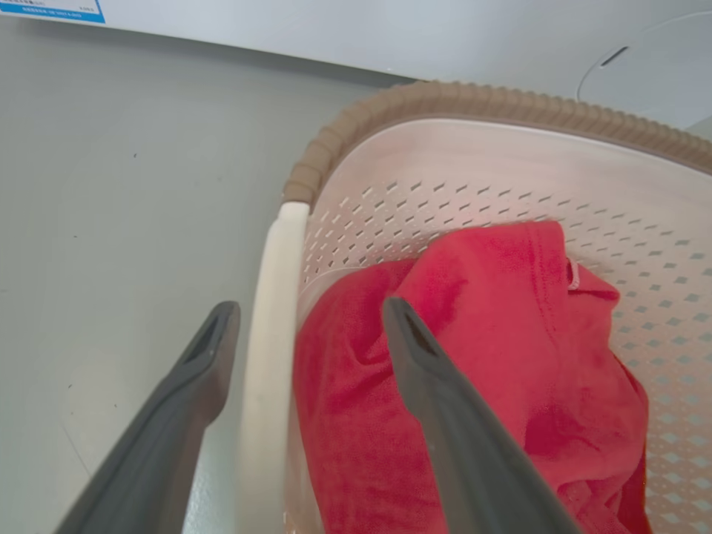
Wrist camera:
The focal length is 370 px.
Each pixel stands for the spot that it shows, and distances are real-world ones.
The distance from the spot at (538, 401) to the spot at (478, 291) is 5.6 cm.
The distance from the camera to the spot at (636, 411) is 19.6 cm.
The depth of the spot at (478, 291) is 17.2 cm.
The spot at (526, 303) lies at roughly 17.6 cm from the camera.
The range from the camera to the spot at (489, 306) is 17.1 cm.
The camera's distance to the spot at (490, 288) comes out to 17.3 cm.
